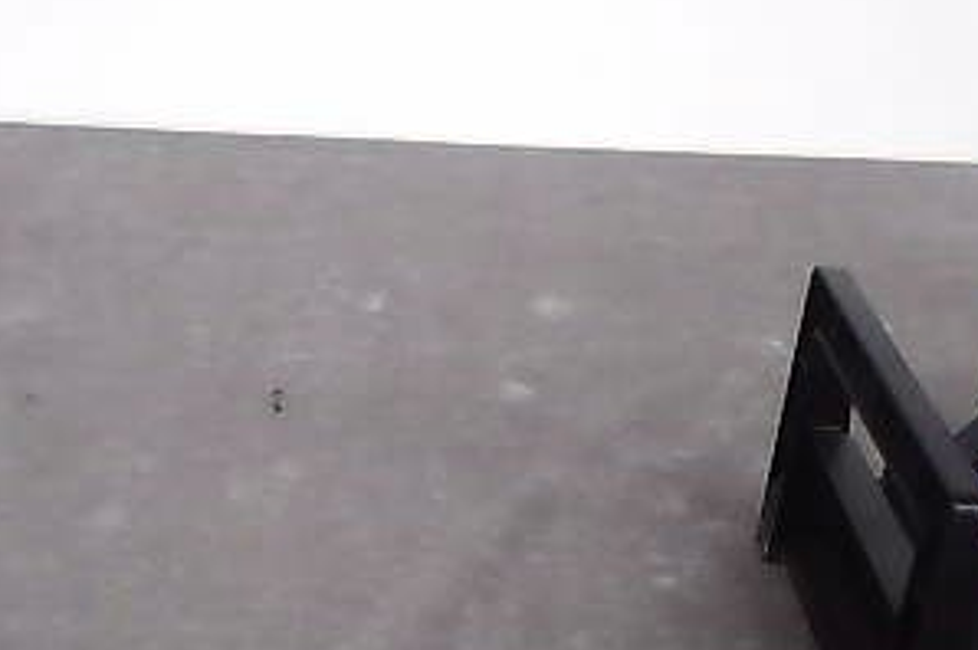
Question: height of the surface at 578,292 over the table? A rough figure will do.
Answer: 0 cm

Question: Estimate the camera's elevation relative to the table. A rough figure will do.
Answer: 21 cm

